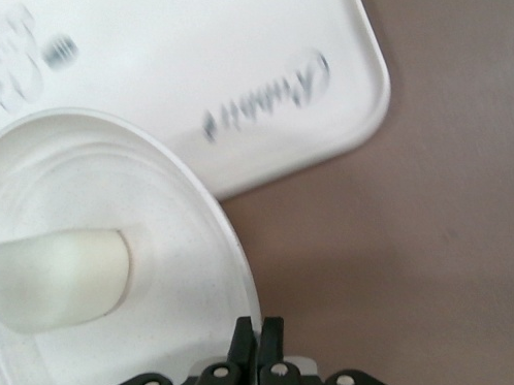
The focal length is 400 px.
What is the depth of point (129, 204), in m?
0.174
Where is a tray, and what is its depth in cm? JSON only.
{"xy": [192, 36], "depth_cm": 24.7}
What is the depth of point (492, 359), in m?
0.209
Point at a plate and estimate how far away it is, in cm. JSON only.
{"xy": [88, 357], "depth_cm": 18.6}
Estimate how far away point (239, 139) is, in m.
0.239
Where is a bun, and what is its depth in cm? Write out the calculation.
Location: (54, 280)
Endpoints: (49, 234), (68, 327)
Span in pixels = √((68 − 49)² + (327 − 234)²) = 95 px
True span ≈ 4.1 cm
Depth = focal length × true span ÷ span in pixels = 400 × 4.1 ÷ 95 = 17.3 cm
